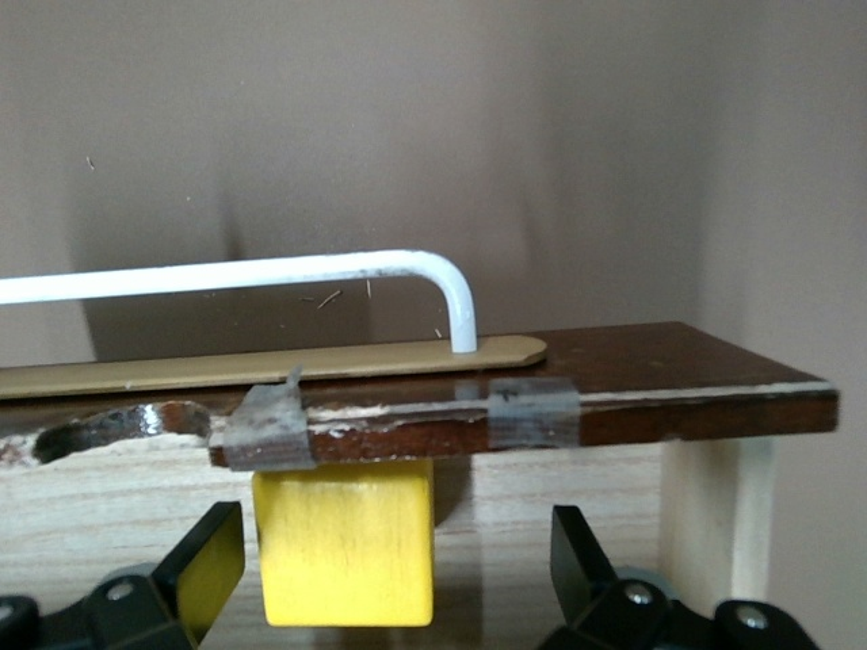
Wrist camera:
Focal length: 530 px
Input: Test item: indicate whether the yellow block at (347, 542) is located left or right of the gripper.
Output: left
